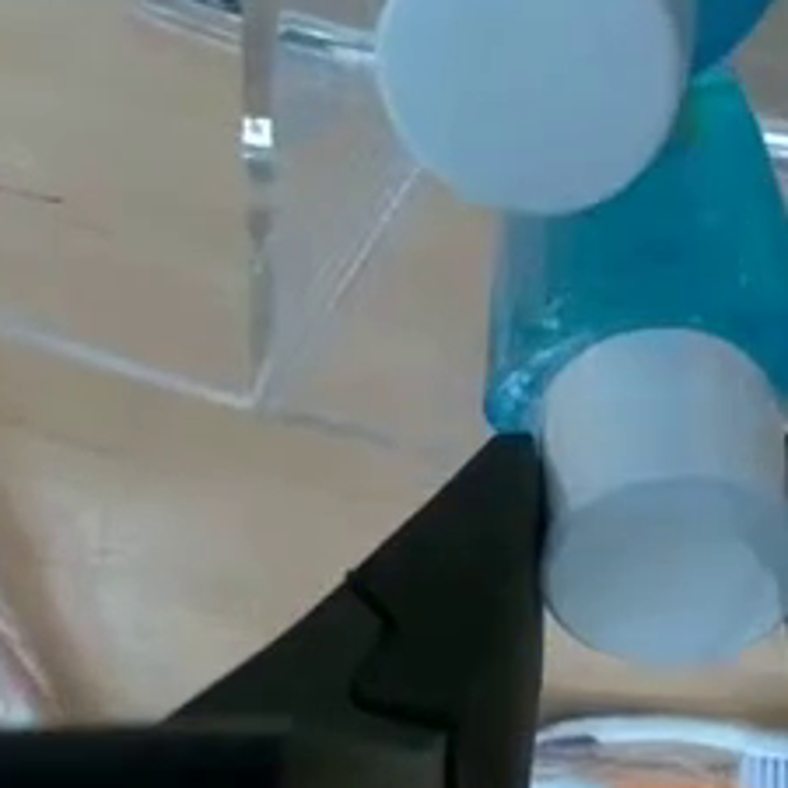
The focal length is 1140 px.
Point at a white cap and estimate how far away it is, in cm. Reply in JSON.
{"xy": [537, 26], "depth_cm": 8.0}
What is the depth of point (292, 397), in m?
0.235
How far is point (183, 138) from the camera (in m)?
0.204
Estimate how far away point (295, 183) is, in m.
0.205
